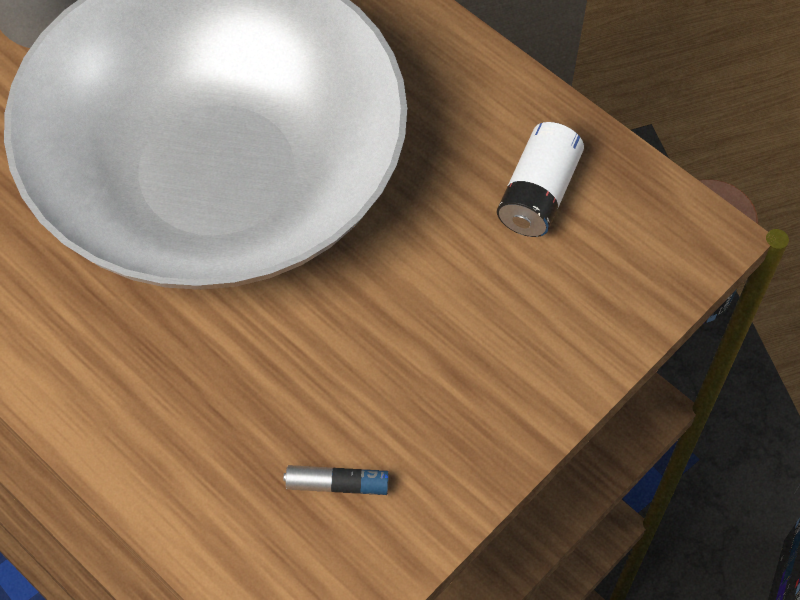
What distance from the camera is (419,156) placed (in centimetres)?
73.4

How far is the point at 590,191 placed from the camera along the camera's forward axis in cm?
72.5

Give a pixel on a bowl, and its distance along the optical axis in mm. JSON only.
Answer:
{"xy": [204, 134], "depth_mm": 734}

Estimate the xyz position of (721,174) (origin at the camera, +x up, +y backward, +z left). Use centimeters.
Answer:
(21.6, -258.2, -55.3)

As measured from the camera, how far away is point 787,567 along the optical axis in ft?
3.911

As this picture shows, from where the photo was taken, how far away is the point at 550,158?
0.703 m

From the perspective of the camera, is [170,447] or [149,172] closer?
[170,447]

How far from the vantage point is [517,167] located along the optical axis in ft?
2.326

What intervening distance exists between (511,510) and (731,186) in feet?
2.341

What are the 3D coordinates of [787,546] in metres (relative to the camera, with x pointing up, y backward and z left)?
(-0.203, -1.233, -0.319)

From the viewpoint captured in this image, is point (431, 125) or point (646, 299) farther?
point (431, 125)

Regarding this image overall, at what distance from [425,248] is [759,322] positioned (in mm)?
1828

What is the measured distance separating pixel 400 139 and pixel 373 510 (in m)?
0.166

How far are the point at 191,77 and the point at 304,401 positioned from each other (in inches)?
7.24

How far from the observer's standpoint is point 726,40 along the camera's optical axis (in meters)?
2.722

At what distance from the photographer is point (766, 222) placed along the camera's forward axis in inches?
99.83

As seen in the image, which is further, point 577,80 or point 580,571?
point 577,80

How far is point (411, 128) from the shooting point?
0.742 meters
